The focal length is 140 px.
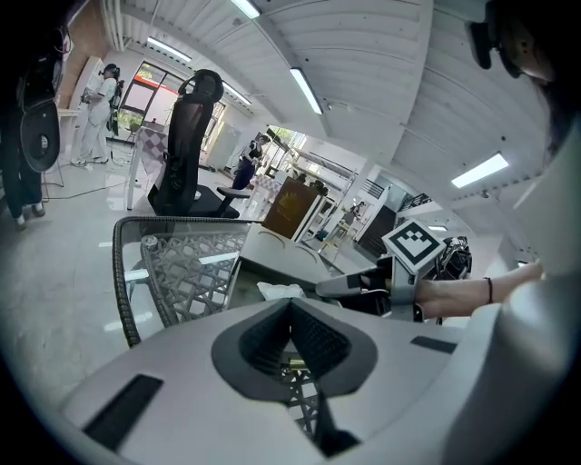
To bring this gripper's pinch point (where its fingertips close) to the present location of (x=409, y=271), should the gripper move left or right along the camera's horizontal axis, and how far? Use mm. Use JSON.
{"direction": "right", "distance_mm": 135}

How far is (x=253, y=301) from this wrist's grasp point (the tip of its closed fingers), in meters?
0.145

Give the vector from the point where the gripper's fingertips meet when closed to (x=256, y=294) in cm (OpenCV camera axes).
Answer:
(-6.5, 6.1, 12.1)

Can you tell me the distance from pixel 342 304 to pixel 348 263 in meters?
3.241

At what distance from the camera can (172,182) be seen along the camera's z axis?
0.579m

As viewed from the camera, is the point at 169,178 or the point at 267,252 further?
the point at 169,178

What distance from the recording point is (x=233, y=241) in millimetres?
366

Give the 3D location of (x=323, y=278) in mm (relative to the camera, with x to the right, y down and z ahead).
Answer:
(87, 116, 321)

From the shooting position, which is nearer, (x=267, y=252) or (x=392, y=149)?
(x=267, y=252)

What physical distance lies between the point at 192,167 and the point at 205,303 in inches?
25.40

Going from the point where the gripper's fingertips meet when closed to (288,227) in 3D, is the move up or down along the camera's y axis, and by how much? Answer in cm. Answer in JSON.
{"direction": "up", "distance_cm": 6.7}

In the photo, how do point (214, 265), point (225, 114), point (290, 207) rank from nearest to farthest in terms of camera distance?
1. point (214, 265)
2. point (290, 207)
3. point (225, 114)

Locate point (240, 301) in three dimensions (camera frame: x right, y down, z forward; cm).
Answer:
(-7.9, 11.7, 20.5)

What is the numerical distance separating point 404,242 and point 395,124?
9.707ft

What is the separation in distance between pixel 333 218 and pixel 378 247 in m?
2.982

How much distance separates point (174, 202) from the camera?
599 mm

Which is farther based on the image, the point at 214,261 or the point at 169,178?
the point at 169,178

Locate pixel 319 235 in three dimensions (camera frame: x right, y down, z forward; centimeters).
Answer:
(80.0, 11.8, 347.6)

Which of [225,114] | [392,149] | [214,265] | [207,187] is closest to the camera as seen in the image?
[214,265]

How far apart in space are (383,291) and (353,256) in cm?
377.3

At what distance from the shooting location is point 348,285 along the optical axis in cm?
17.5

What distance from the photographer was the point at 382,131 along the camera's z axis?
206.7cm

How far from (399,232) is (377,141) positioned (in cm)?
366.4

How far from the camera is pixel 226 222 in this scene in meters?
0.414

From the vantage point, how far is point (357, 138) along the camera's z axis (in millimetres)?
2915

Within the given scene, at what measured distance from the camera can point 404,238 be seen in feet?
0.499

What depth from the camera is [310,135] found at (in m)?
3.682
